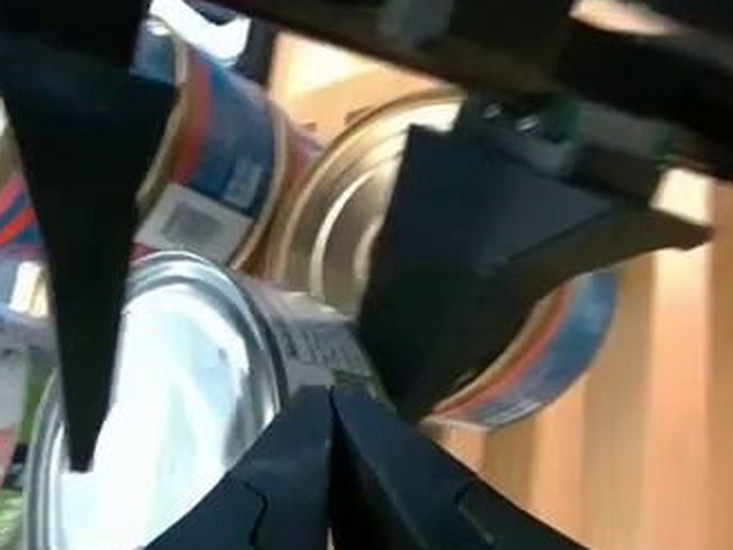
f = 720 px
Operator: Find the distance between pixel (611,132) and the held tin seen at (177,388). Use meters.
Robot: 0.086 m
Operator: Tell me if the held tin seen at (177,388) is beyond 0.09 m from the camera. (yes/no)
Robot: yes
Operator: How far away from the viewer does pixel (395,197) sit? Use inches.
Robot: 6.0 in
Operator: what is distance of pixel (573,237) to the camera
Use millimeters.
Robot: 124 mm
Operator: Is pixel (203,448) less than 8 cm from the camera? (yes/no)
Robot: no
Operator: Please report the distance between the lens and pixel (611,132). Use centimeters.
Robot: 12.8 cm
